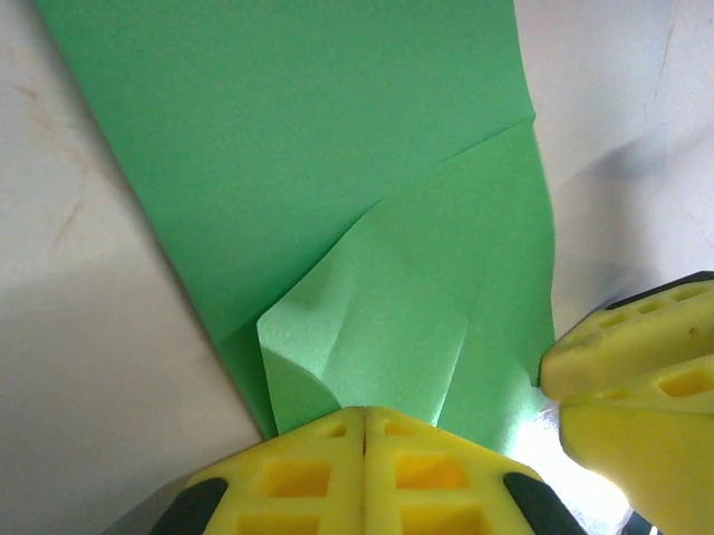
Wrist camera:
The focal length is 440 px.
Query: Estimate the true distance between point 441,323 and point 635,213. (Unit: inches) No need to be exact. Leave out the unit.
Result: 5
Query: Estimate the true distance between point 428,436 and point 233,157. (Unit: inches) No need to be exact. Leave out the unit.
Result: 2
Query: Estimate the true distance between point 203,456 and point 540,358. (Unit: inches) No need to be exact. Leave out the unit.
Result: 4
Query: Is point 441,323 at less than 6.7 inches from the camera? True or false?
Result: True
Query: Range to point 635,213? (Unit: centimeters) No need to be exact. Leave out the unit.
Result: 17
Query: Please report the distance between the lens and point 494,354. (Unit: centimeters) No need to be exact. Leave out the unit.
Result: 12
